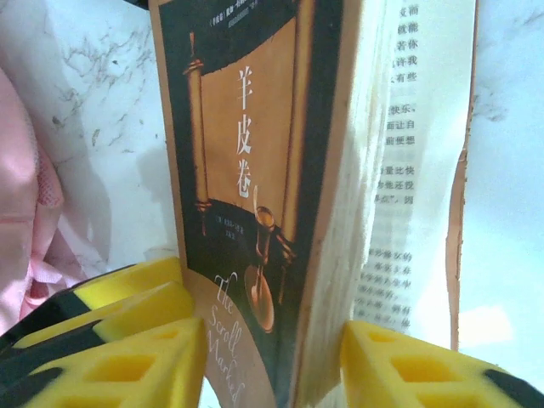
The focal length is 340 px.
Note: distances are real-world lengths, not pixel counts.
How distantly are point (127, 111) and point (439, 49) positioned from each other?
177mm

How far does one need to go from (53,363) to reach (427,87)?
0.144 m

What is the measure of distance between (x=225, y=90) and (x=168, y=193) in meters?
0.097

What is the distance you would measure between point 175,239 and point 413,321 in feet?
0.472

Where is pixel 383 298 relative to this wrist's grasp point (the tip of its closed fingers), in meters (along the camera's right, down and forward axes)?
(0.051, 0.006, 0.061)

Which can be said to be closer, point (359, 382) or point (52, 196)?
point (359, 382)

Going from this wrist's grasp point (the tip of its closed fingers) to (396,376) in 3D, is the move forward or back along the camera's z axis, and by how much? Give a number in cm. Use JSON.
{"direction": "back", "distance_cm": 3.1}

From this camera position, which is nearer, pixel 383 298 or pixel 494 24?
pixel 494 24

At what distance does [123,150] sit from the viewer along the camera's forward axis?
8.68 inches

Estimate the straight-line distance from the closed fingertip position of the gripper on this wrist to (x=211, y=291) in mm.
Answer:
79

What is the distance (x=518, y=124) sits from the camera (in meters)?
0.117

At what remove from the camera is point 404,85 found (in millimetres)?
132

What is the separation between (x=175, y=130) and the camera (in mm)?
175

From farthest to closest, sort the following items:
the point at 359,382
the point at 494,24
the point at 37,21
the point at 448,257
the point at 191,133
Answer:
1. the point at 37,21
2. the point at 191,133
3. the point at 448,257
4. the point at 494,24
5. the point at 359,382

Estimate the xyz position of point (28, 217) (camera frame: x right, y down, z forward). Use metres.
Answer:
(-0.171, 0.007, 0.233)

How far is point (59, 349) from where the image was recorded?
11.0 centimetres

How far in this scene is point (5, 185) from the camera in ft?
0.725

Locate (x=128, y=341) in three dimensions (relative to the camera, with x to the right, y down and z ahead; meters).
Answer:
(-0.032, 0.030, 0.075)

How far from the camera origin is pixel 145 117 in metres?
0.205

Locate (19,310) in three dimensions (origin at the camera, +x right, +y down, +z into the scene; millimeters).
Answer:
(-183, 76, 241)

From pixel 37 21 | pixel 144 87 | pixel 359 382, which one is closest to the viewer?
pixel 359 382

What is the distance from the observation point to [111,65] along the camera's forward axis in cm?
21.0

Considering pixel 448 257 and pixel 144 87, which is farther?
pixel 144 87

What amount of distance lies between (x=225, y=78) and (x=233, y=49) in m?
0.012

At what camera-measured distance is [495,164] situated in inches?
4.83

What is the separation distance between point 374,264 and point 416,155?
0.052m

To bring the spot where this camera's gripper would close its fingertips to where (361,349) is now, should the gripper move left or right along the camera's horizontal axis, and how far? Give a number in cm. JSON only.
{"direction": "right", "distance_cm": 1.9}
